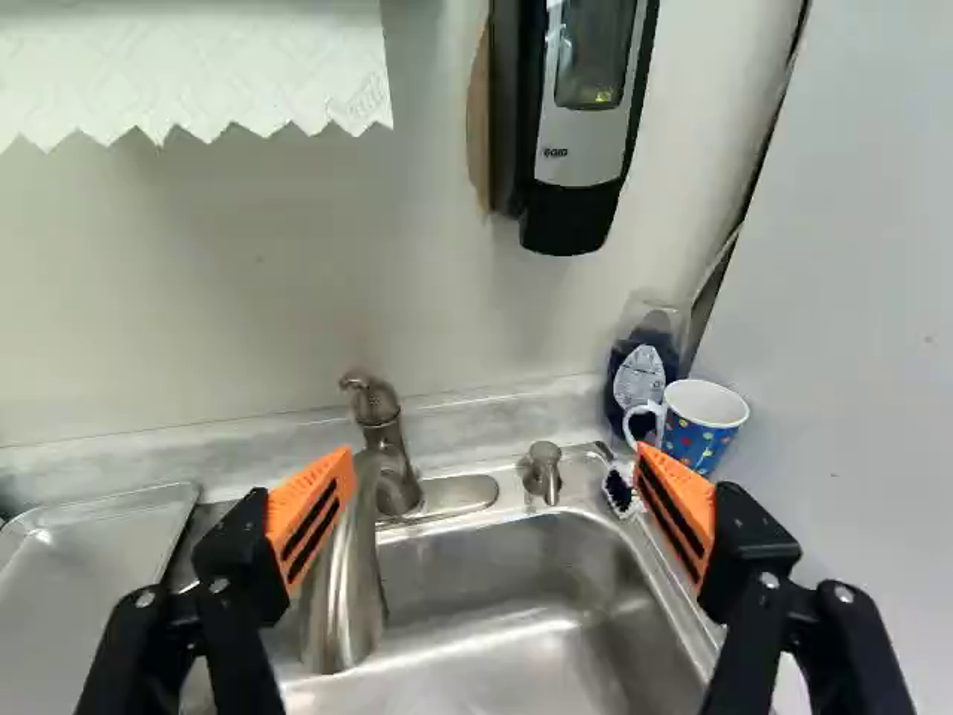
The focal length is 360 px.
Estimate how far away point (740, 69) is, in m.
0.350
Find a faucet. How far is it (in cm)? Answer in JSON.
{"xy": [343, 607], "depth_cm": 19.9}
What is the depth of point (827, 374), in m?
0.322
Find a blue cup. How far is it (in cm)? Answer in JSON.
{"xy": [703, 416], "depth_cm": 40.0}
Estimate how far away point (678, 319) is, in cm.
42.3
